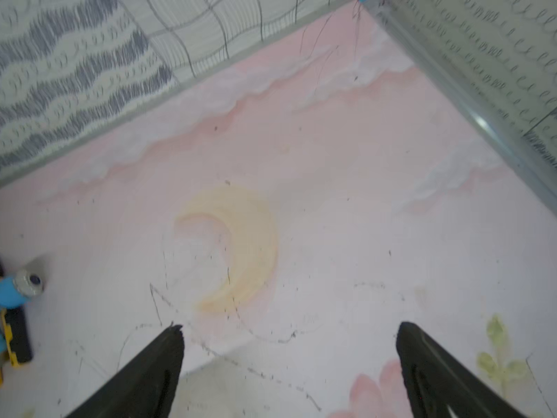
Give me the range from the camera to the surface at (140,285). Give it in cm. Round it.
The depth is 31 centimeters.

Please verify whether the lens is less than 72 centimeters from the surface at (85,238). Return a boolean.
true

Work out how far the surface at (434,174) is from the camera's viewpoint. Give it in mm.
The camera is 273 millimeters from the surface at (434,174).

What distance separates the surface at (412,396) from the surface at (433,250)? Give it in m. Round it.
I get 0.21 meters.

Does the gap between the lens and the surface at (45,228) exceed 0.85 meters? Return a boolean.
false

